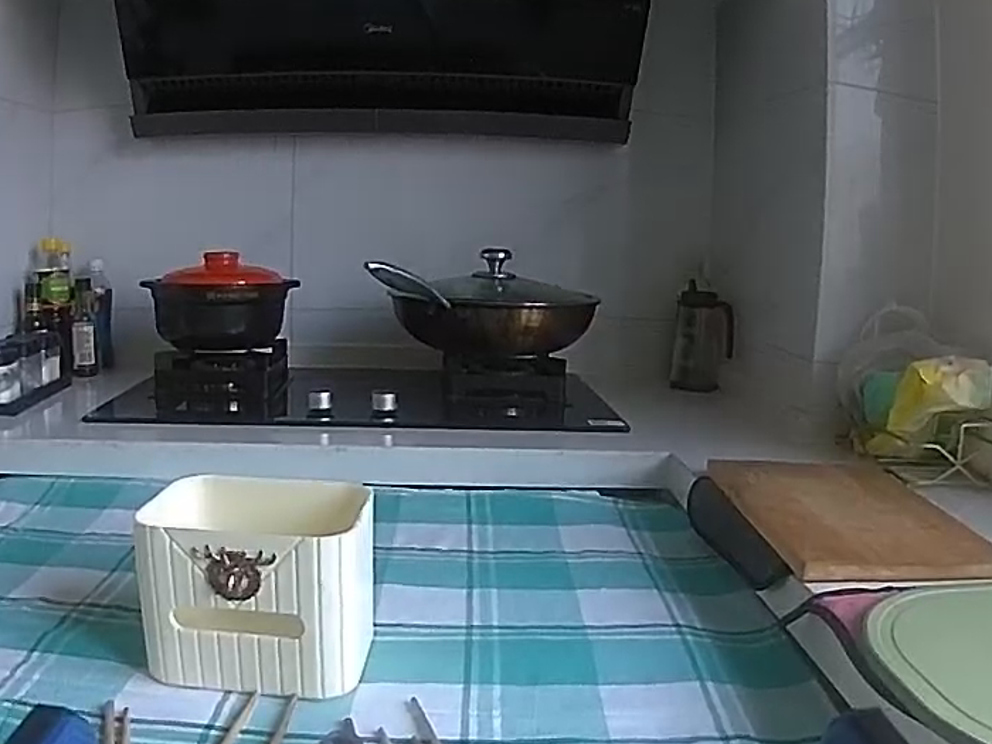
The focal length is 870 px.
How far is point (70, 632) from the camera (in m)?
0.664
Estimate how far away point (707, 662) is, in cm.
66.1
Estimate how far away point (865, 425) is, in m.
1.057
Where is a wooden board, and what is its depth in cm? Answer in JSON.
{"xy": [828, 519], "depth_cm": 75.9}
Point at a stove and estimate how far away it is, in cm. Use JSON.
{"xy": [199, 384], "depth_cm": 127.7}
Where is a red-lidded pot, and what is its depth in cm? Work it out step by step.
Location: (223, 301)
Edge pixels: (153, 300), (285, 300)
Apparent size = 285 - 153 = 132 px
Real size ≈ 20.4 cm
Distance from the camera = focal length × real size / apparent size = 870 × 20.4 / 132 = 134.5 cm
